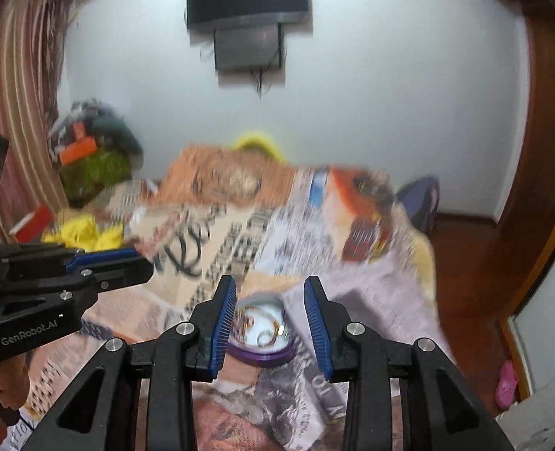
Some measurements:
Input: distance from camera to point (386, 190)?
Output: 725 millimeters.
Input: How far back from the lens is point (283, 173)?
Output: 862 millimeters.
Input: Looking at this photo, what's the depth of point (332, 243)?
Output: 467 millimeters.
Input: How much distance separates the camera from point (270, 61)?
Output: 1107 millimeters.
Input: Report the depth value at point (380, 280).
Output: 363 millimeters.
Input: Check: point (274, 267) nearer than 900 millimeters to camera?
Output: Yes.
